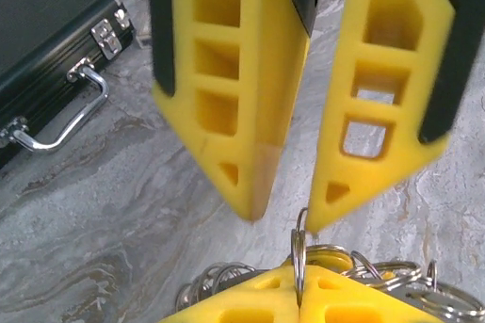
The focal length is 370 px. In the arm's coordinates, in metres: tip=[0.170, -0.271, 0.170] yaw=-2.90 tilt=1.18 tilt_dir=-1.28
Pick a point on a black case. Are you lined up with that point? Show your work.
Black case: pixel (45, 31)
Where the gripper would land if lowered straight down: below the picture
Gap right in the picture ≈ -0.273 m
Gap up in the picture ≈ 0.311 m
Picture right, in the arm's axes = (cos(yaw), sin(yaw)) = (cos(-2.90), sin(-2.90)) = (-0.971, -0.239)
Picture up, in the arm's axes = (-sin(yaw), cos(yaw)) = (0.239, -0.971)
Move = gap right × picture right + gap up × picture up = -0.273 × (-0.971, -0.239) + 0.311 × (0.239, -0.971) = (0.339, -0.237) m
Goal = tip + move = (0.170, -0.271) + (0.339, -0.237) = (0.509, -0.508) m
Distance to move = √(0.339² + (-0.237)²) = 0.414 m
Lined up (within 0.02 m)? 0.414 ≥ 0.02, so no
